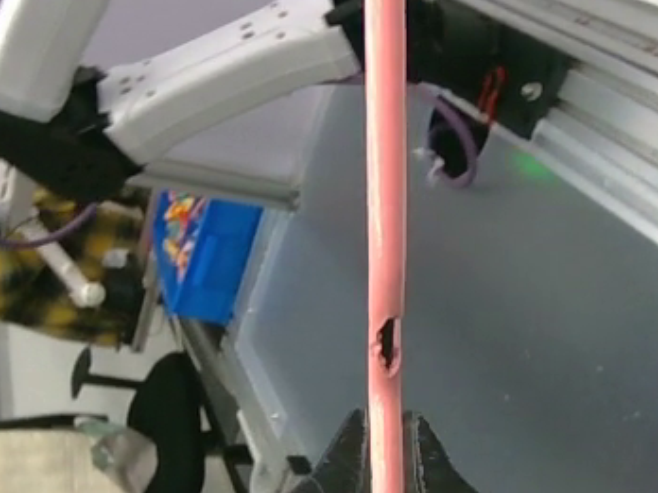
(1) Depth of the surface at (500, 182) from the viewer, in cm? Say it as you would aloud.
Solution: Sixty centimetres
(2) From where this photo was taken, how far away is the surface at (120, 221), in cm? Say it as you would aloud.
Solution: One hundred fifty-four centimetres
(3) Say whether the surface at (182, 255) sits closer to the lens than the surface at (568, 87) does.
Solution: No
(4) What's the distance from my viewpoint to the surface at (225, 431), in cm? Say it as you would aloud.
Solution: Two hundred forty-nine centimetres
